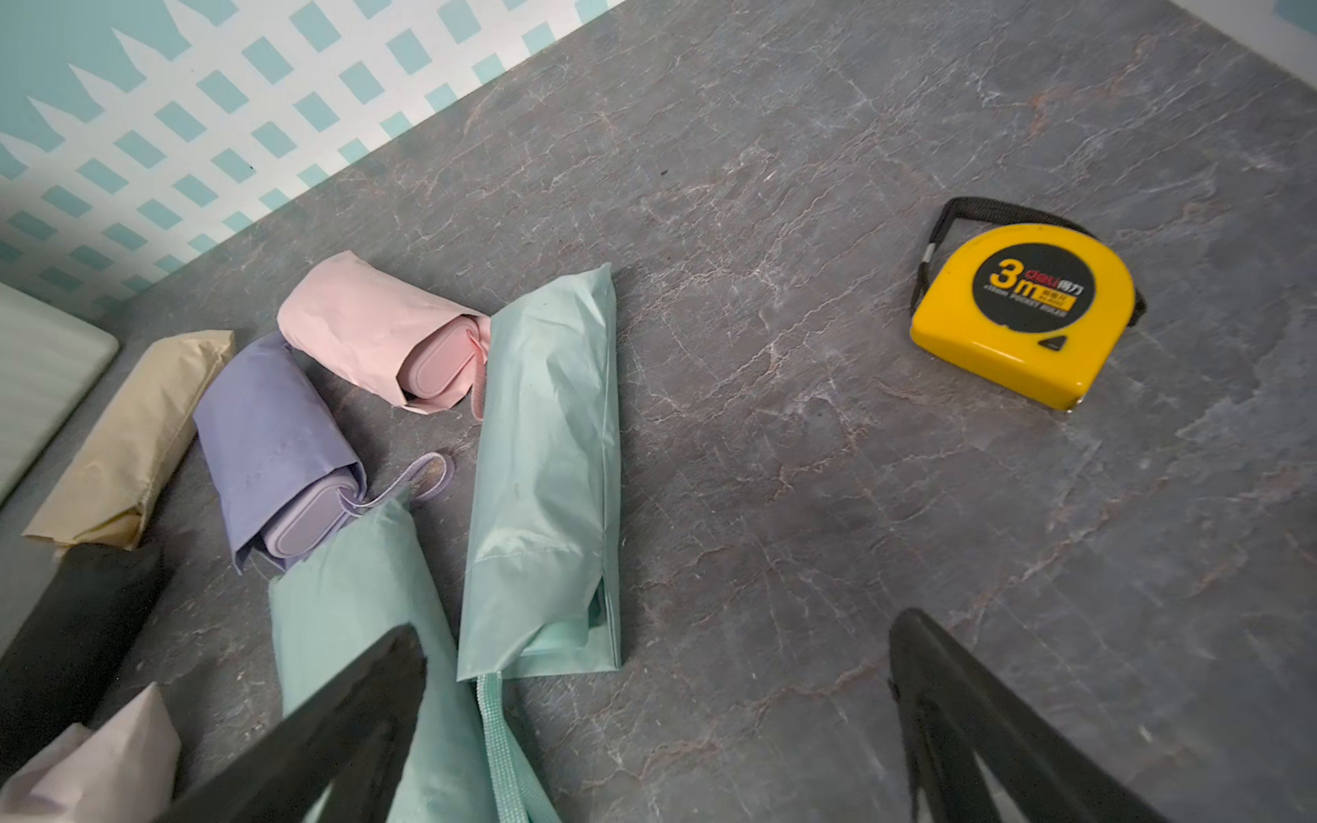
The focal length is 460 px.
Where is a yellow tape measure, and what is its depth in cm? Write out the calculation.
Pixel: (1031, 301)
Edge pixels: (924, 253), (1117, 339)
Size in the image = √((1117 - 924)² + (339 - 253)²) = 211 px
Physical size ≈ 8.0 cm
Depth = focal length × physical size / size in the image = 460 × 8.0 / 211 = 17.4 cm
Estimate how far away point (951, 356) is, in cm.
18.1
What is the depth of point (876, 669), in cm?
15.8
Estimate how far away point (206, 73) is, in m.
0.450
